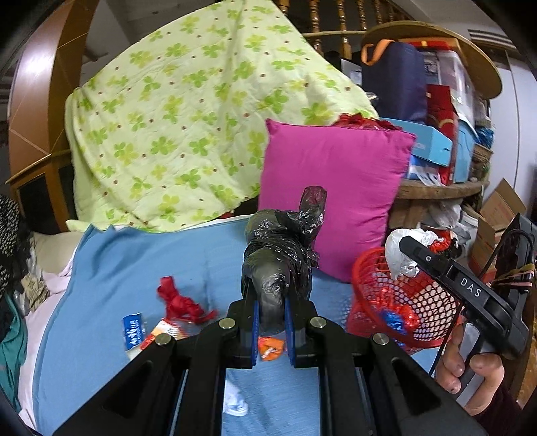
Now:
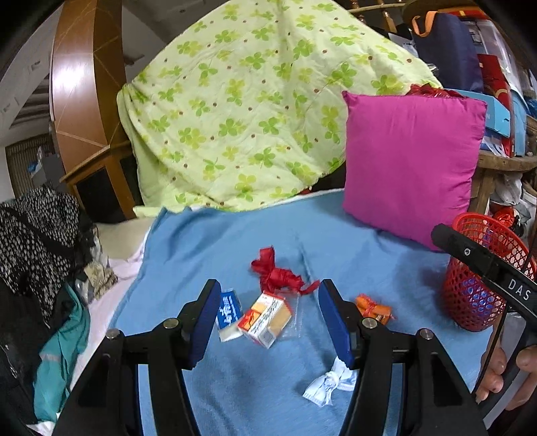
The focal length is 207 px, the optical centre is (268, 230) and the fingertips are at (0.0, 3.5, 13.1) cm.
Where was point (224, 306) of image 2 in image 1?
[131, 329]
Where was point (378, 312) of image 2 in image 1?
[270, 344]
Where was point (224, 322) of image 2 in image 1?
[130, 344]
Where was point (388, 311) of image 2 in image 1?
[282, 343]
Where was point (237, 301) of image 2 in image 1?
[142, 325]
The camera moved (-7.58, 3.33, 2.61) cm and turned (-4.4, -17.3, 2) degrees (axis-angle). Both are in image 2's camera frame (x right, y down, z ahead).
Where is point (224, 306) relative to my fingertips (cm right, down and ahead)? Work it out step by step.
In image 1: (131, 329)
Lens distortion: too large to triangulate
Estimated depth ≈ 35.9 cm
Right of the camera ≈ -8.1 cm
Down from the camera ≈ 14.1 cm
From the fingertips = (right, down, depth) − fingertips = (-8.1, 14.1, 35.9) − (0.0, 3.5, 13.1) = (-8.1, 10.6, 22.8) cm
Between the fingers? no
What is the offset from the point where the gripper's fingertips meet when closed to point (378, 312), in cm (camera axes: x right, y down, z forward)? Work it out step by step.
In image 1: (270, 344)
Lens distortion: too large to triangulate
Estimated depth ≈ 28.7 cm
Right of the camera ≈ 18.2 cm
Down from the camera ≈ 13.5 cm
From the fingertips = (right, down, depth) − fingertips = (18.2, 13.5, 28.7) − (0.0, 3.5, 13.1) = (18.2, 10.0, 15.6) cm
Between the fingers? no
